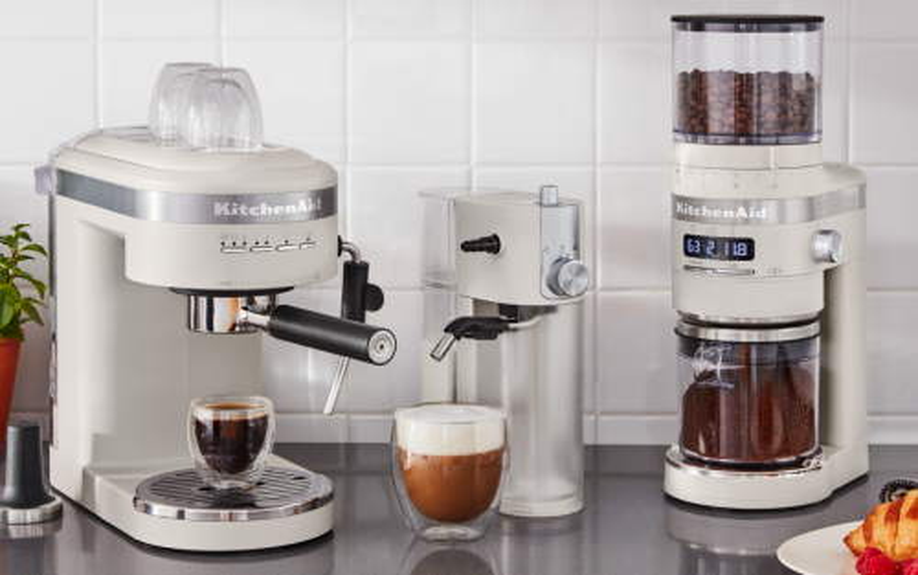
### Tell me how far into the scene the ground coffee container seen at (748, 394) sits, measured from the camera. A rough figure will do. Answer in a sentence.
The distance between the lens and the ground coffee container seen at (748, 394) is 60 inches.

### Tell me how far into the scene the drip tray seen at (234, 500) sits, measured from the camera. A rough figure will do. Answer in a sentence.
The distance between the lens and the drip tray seen at (234, 500) is 57 inches.

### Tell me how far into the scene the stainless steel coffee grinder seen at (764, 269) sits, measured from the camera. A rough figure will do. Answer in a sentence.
The distance between the lens and the stainless steel coffee grinder seen at (764, 269) is 59 inches.

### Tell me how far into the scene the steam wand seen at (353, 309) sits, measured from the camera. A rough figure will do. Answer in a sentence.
The distance between the lens and the steam wand seen at (353, 309) is 58 inches.

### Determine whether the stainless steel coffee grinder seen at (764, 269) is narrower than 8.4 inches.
Yep.

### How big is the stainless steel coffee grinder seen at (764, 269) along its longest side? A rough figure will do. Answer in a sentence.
The longest side of the stainless steel coffee grinder seen at (764, 269) is approximately 16 inches.

